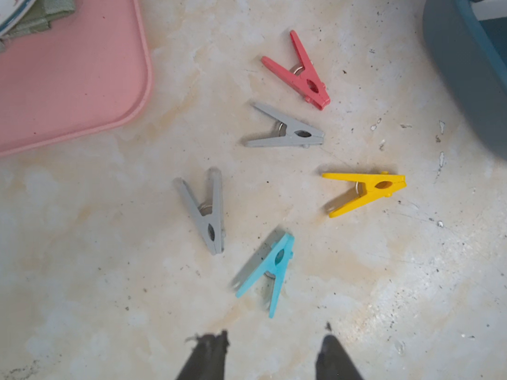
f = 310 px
Query: lateral offset of the light-blue clothespin @ x=274, y=263 from the gripper fingers? Roughly is fine.
Result: That's 1cm to the right.
Query: how much further does the gripper need to advance to be level with the light-blue clothespin @ x=274, y=263
Roughly is fine.
Result: The light-blue clothespin @ x=274, y=263 is 10cm ahead.
Query: In the wrist cam view, is the red clothespin @ x=305, y=82 up or down from where the gripper points, and by how much? Roughly is fine.
Result: Go 4cm up.
Query: Which way is the red clothespin @ x=305, y=82 from the fingertips, left or right, and how far? Roughly is fine.
Result: Probably 3cm to the right.
